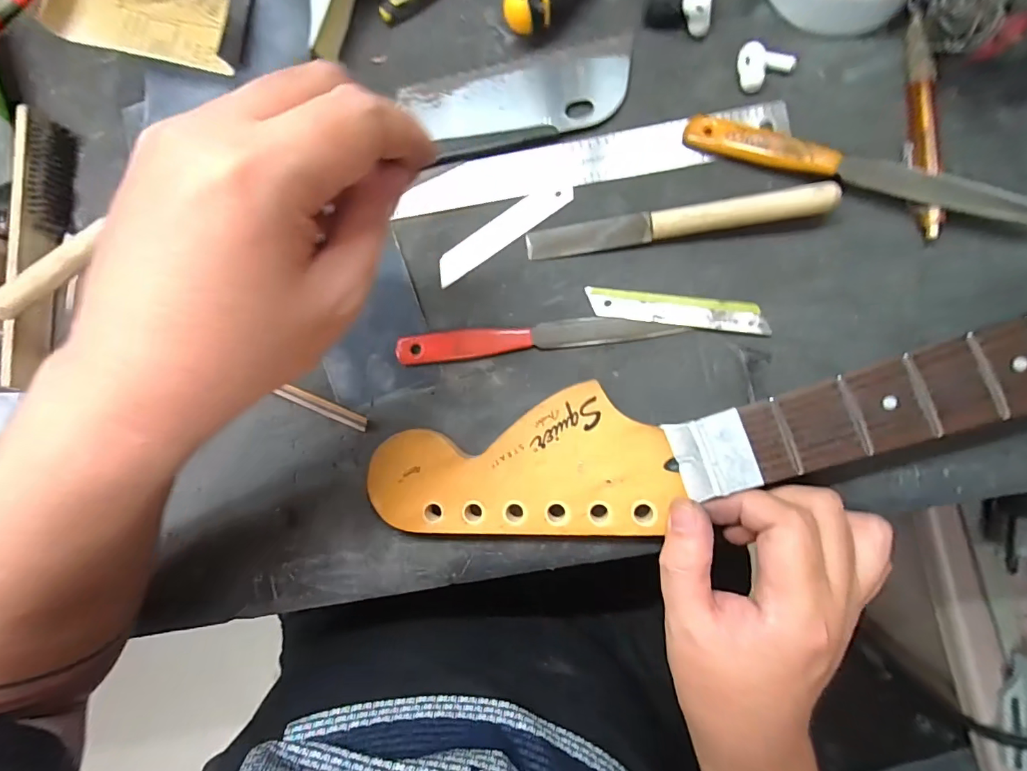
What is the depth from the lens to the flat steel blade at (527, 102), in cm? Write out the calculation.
Opposite edges: (404, 106), (630, 58)
Actual size parallel to the image plane: about 14.8 cm
Apparent size = sqrt((630 - 404)^2 + (106 - 58)^2) = 231 px
Focal length: about 450 px
Distance = focal length * actual size / apparent size = 450 * 14.8 / 231 = 28.8 cm
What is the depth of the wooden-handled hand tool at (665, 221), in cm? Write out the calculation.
Opposite edges: (525, 247), (842, 195)
Actual size parallel to the image plane: about 18.7 cm
Apparent size = sqrt((842 - 525)^2 + (247 - 195)^2) = 321 px
Distance = focal length * actual size / apparent size = 450 * 18.7 / 321 = 26.2 cm
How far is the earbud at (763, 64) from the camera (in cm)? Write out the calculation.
Opposite edges: (736, 64), (797, 64)
Actual size parallel to the image plane: about 3.6 cm
Apparent size = 797 - 736 = 61 px
Distance = focal length * actual size / apparent size = 450 * 3.6 / 61 = 26.6 cm
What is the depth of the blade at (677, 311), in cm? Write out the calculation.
Opposite edges: (588, 301), (766, 320)
Actual size parallel to the image plane: about 10.5 cm
Apparent size = sqrt((766 - 588)^2 + (320 - 301)^2) = 179 px
Distance = focal length * actual size / apparent size = 450 * 10.5 / 179 = 26.4 cm
